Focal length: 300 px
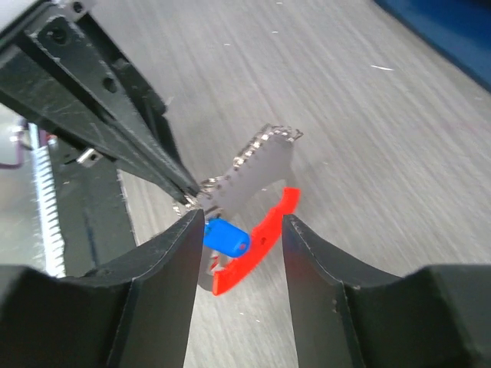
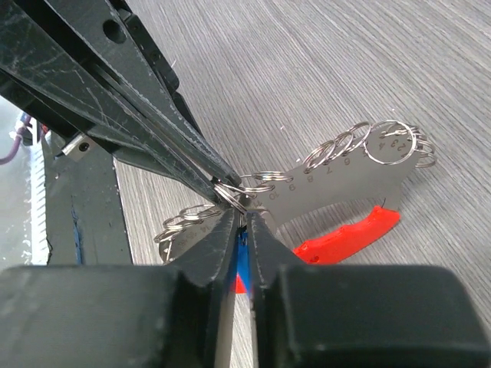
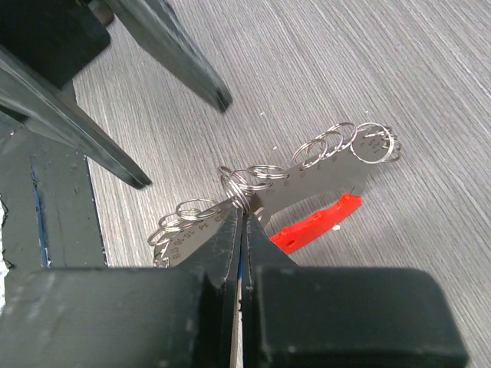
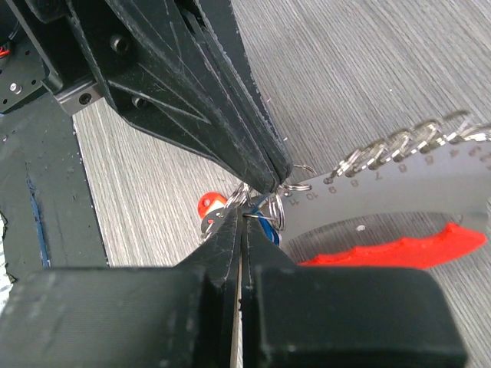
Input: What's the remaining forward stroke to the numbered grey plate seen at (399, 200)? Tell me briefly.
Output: 19 millimetres ahead.
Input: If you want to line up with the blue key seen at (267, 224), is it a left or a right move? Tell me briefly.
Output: Confirmed: right.
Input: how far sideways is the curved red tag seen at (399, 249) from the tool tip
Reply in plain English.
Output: Roughly 91 millimetres right for the curved red tag seen at (399, 249).
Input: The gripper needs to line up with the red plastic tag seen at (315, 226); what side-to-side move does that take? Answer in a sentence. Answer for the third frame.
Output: That's 48 millimetres right.
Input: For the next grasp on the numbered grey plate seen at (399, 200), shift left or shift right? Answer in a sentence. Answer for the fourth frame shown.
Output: It's right for the numbered grey plate seen at (399, 200).
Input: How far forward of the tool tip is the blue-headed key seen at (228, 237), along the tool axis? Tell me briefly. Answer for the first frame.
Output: 23 millimetres.
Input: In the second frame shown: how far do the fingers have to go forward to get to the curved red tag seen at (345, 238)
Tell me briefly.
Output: Roughly 8 millimetres ahead of the tips.
